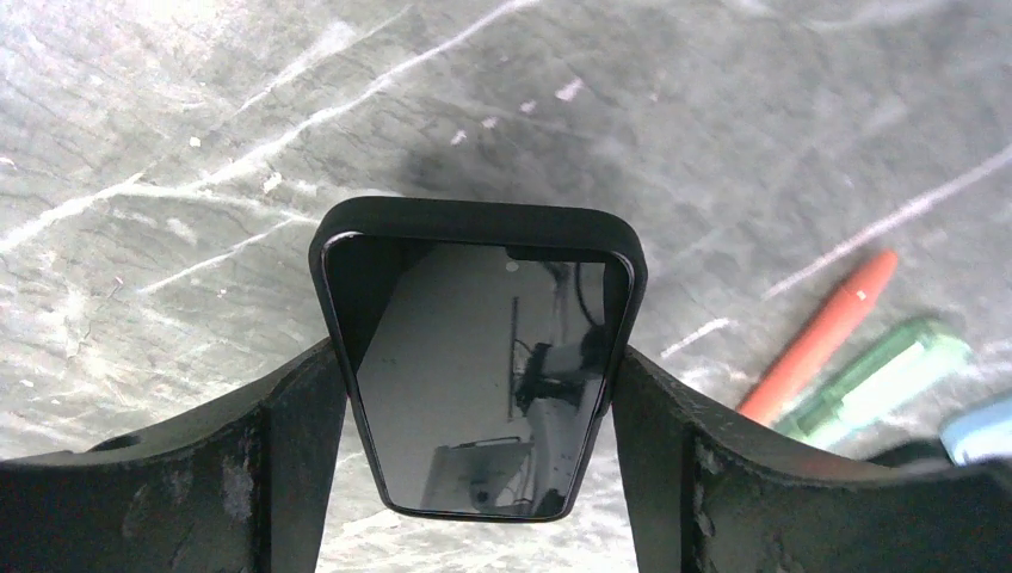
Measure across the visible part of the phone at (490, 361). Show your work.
Real size ≈ 7.0 cm
Edge pixels: (338, 353), (616, 369)
Size in pixels = √((616 − 338)² + (369 − 353)²) = 278 px
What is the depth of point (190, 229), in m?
0.15
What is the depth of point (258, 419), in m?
0.09
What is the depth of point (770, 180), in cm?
14.7
